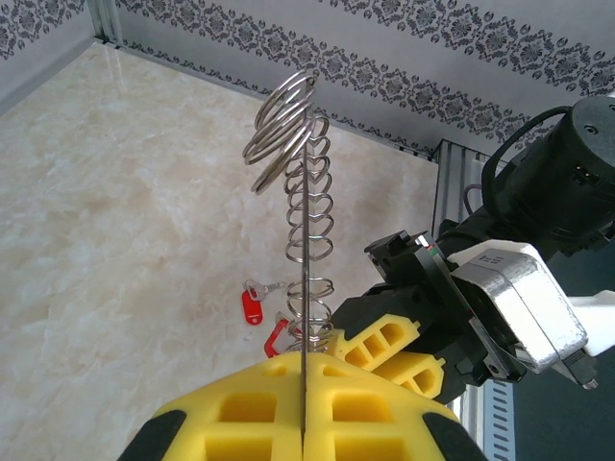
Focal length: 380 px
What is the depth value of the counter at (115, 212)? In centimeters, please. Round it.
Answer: about 53 cm
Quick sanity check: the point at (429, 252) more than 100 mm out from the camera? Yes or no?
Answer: yes
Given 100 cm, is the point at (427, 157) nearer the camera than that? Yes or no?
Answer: yes
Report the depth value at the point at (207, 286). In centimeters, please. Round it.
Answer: about 49 cm
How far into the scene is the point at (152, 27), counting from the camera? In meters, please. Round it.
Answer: about 0.76 m
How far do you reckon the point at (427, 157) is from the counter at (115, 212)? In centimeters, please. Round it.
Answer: about 57 cm
